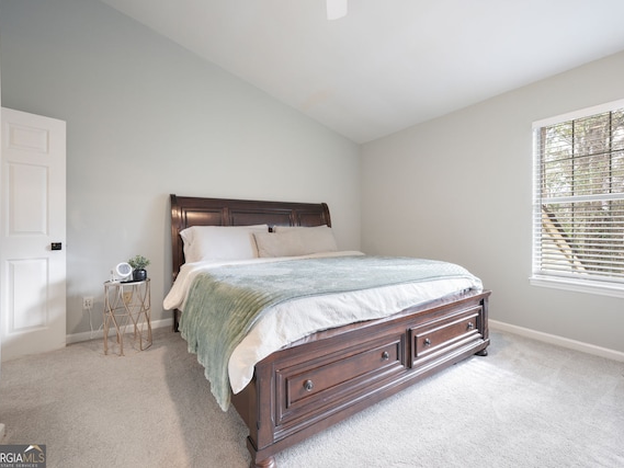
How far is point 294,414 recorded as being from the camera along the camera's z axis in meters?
1.38

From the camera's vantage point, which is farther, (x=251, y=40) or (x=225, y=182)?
(x=225, y=182)

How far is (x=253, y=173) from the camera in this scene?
380cm

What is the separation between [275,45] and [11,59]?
229 cm

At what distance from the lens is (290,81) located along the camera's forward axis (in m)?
3.50

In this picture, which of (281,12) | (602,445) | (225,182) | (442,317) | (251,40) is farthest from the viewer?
(225,182)

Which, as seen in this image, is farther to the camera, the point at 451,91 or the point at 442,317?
the point at 451,91

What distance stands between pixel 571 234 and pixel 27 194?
4829 mm

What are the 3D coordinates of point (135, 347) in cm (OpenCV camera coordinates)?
(-160, 104, 268)

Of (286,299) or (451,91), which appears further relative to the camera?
(451,91)

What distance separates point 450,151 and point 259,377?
328 cm

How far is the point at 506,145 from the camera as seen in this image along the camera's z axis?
286 centimetres

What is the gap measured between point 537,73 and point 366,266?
2415mm

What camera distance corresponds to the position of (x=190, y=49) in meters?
3.40

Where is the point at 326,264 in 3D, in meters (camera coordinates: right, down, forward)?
(0.14, 0.28, 2.55)

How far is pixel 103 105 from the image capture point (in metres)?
2.96

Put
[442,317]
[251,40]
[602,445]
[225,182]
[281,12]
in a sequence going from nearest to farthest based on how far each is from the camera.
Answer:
[602,445]
[442,317]
[281,12]
[251,40]
[225,182]

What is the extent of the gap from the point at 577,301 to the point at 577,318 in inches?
5.7

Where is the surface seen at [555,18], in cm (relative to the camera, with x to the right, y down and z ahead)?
(177, -157, 197)

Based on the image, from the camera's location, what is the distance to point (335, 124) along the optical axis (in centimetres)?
429

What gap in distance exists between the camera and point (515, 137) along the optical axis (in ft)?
9.12

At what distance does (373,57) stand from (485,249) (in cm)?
233

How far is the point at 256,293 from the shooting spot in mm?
1490
